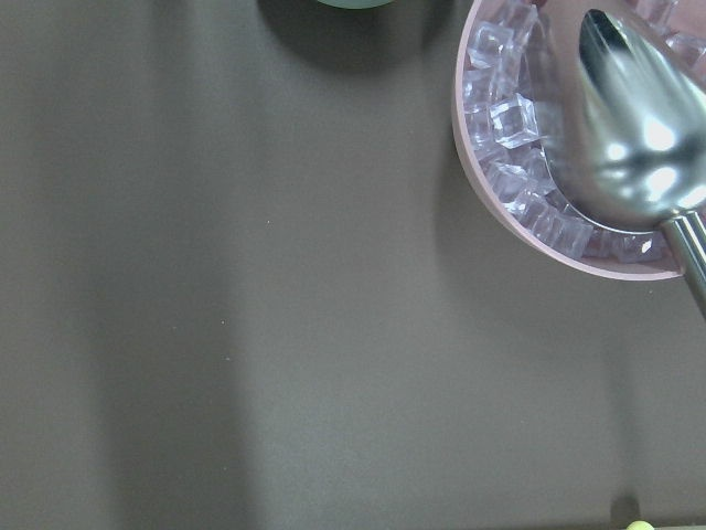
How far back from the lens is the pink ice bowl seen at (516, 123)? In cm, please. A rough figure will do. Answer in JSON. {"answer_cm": 30}
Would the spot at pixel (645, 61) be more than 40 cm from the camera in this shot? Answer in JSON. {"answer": false}
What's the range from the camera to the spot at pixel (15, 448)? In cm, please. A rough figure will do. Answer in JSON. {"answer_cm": 34}
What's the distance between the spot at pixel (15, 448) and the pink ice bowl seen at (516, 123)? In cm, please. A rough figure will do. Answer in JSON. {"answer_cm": 39}
